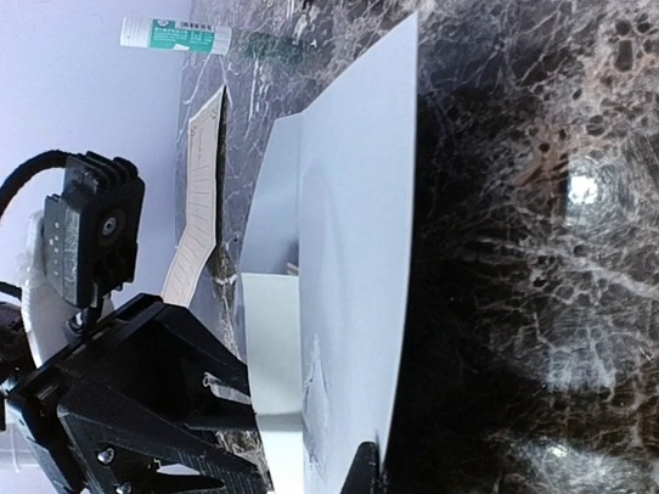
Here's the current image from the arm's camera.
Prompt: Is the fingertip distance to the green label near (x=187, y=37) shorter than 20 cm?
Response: no

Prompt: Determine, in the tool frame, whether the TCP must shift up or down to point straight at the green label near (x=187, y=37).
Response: up

